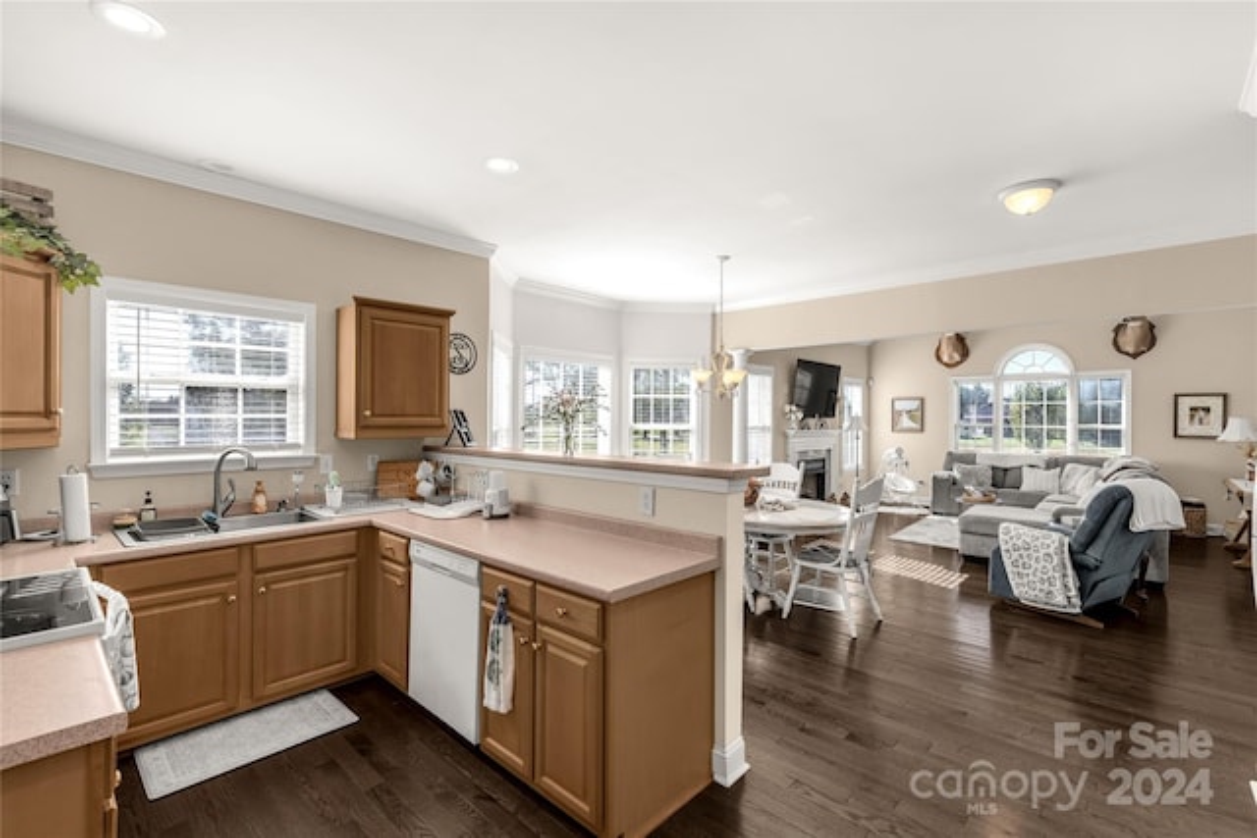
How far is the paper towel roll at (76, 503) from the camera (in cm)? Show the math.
Endpoints: (73, 471), (77, 543)
Real size ≈ 32.0 cm
Size in the image = √((77 - 73)² + (543 - 471)²) = 72 px
Focal length ≈ 590 px
Depth = focal length · real size / size in the image = 590 · 32.0 / 72 = 262.2 cm
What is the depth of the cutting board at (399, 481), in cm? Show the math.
Endpoints: (374, 479), (416, 479)
Real size ≈ 27.7 cm
Size in the image = 416 - 374 = 42 px
Depth = focal length · real size / size in the image = 590 · 27.7 / 42 = 389.1 cm
